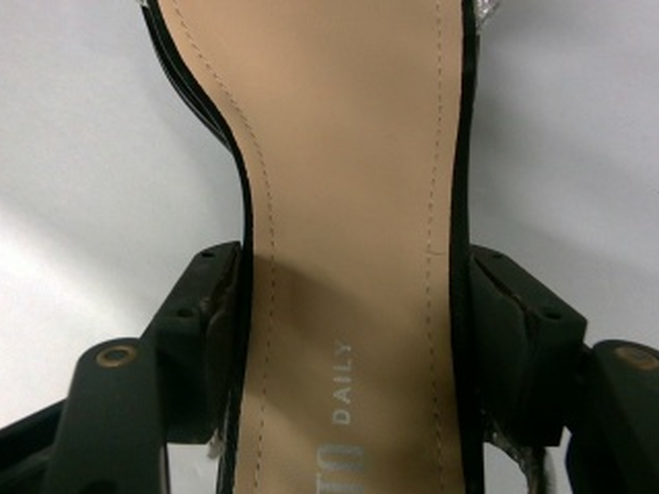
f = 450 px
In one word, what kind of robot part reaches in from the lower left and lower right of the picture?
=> Gripper
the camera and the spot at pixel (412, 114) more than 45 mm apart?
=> yes
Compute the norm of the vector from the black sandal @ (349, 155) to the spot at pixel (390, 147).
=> 8 mm
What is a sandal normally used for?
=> Wearing on the foot
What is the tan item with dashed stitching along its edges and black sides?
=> A sandal or shoe
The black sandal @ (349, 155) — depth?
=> 87 mm
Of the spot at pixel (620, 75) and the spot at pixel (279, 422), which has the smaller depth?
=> the spot at pixel (279, 422)
